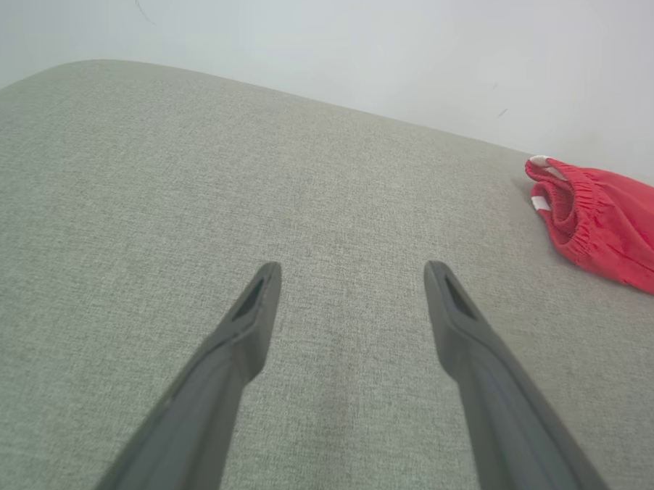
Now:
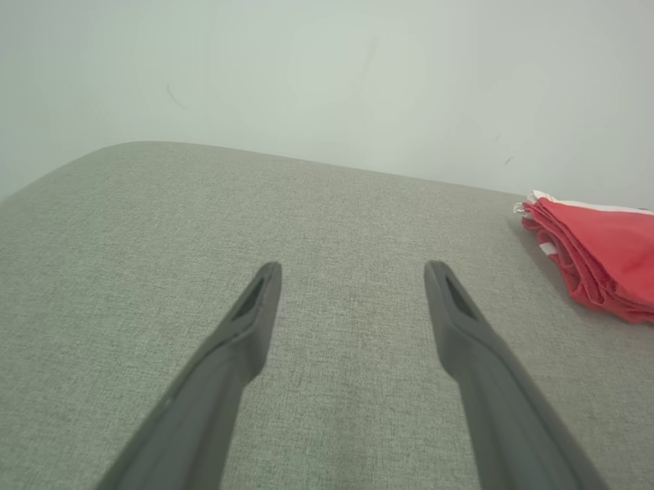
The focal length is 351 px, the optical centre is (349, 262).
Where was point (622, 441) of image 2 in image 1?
[595, 397]
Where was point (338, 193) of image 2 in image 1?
[326, 131]
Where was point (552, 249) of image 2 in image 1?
[545, 205]
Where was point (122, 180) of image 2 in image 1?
[84, 100]
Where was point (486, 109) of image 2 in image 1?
[488, 53]
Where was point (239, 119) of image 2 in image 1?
[218, 42]
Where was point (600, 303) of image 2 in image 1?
[587, 263]
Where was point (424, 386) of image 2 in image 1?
[408, 337]
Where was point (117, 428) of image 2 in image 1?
[81, 370]
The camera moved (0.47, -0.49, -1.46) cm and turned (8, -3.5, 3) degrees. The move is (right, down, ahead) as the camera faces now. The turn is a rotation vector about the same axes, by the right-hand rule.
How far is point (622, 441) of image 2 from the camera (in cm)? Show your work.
In image 1: (595, 397)
Lens distortion: too large to triangulate
Estimated depth ≈ 19.8 cm
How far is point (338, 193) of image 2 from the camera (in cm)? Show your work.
In image 1: (326, 131)
Lens distortion: small
Corrected for the turn = (326, 131) rotated by (-8, 3.5, -3) degrees = (343, 185)
Shift in y = 185 - 193 = -8 px, too small to triangulate
Estimated depth ≈ 38.3 cm
